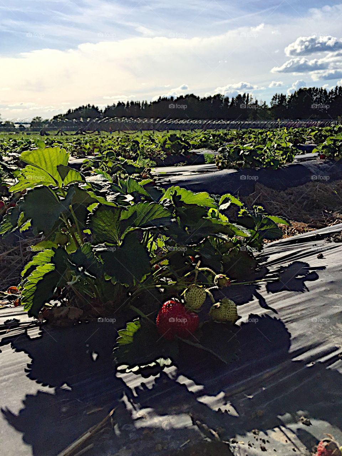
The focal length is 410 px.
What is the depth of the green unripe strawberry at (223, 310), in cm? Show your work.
Edges: (209, 312), (237, 312)
Actual size ≈ 2.8 cm
Apparent size = 237 - 209 = 28 px
Depth = focal length × actual size / apparent size = 410 × 2.8 / 28 = 41.0 cm
